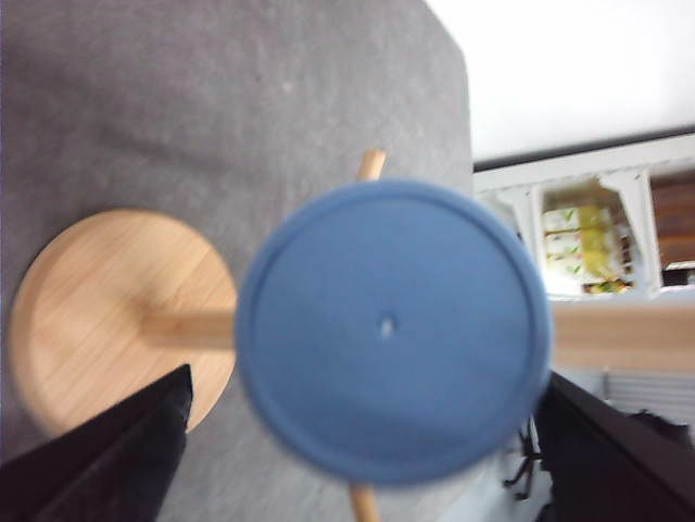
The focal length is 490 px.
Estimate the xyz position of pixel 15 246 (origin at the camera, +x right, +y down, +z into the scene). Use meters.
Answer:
(-0.179, -0.007, 0.257)

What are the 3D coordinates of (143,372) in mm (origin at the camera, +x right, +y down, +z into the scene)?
(-131, 68, 299)

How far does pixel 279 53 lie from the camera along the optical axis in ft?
1.51

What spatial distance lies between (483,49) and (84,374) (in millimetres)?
926

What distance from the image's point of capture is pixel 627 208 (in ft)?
4.95

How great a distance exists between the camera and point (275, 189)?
1.445ft

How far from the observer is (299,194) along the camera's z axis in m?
0.47

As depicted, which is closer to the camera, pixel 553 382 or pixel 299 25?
pixel 553 382

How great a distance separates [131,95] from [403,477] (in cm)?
32.1

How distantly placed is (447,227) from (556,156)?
1600mm

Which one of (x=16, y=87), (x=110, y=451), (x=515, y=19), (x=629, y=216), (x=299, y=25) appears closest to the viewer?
(x=110, y=451)

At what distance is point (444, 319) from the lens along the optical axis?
3.51 inches

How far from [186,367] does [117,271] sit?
0.18m

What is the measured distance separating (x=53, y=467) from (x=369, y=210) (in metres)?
0.07

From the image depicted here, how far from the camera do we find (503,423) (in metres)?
0.08

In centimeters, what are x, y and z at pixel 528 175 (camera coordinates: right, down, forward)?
(52.9, -26.8, 156.8)

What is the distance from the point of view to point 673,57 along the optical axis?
986mm

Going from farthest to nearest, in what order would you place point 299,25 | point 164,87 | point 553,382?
1. point 299,25
2. point 164,87
3. point 553,382

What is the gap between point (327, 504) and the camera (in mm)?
473

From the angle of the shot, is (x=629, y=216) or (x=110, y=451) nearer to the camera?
(x=110, y=451)

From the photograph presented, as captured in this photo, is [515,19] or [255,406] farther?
[515,19]

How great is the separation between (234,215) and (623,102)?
1.14 m

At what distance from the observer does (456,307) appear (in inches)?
3.53
